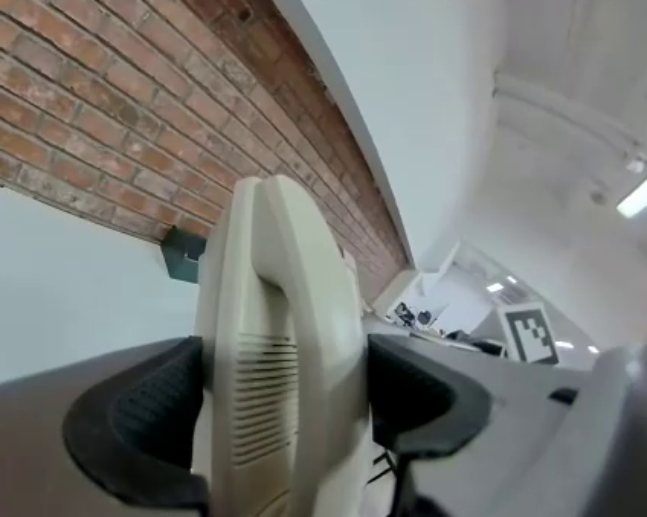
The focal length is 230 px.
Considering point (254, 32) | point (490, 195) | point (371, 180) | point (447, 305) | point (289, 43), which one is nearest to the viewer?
point (254, 32)

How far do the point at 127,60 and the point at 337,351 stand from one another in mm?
589

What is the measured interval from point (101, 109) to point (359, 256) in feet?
5.239

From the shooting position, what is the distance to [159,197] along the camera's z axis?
48.8 cm

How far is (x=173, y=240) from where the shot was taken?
0.541m

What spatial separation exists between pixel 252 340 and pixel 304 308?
26 mm

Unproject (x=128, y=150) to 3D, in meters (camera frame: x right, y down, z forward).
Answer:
(-0.430, -0.234, 0.365)

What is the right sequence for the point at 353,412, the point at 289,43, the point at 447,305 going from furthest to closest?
the point at 447,305 > the point at 289,43 > the point at 353,412

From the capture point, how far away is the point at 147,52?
0.871 feet

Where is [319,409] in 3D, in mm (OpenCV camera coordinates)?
(0, 48, 69)

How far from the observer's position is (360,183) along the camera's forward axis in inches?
43.05

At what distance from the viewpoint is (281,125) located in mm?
609

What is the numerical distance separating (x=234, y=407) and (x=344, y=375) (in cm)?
4.1

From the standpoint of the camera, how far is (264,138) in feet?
1.963

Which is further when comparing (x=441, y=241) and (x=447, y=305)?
(x=447, y=305)

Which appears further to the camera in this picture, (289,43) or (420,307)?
(420,307)

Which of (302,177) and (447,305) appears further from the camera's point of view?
(447,305)

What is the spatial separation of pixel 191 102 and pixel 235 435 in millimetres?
599

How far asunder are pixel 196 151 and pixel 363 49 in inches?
20.59

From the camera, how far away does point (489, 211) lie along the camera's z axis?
9.350ft

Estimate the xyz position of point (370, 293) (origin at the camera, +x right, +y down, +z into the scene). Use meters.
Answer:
(0.513, 0.389, 2.572)

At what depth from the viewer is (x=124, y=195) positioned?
41.8 cm

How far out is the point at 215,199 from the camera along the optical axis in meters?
0.614
